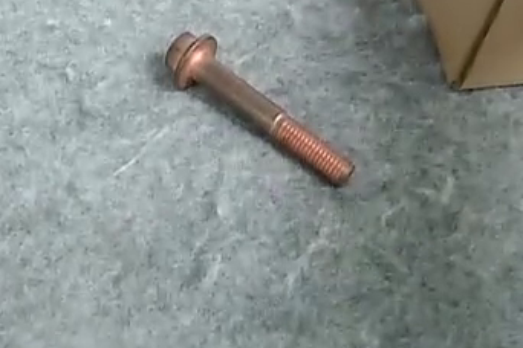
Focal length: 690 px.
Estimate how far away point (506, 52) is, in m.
0.23
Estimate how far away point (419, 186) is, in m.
0.23
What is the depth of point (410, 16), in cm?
26.7
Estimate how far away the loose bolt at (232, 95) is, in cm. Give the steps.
True size ≈ 7.4 cm
Edge pixels: (172, 41), (329, 182)
Apparent size = sqrt((329 - 172)^2 + (182 - 41)^2) = 211 px
Distance from the camera = focal length * true size / apparent size = 690 * 7.4 / 211 = 24.2 cm
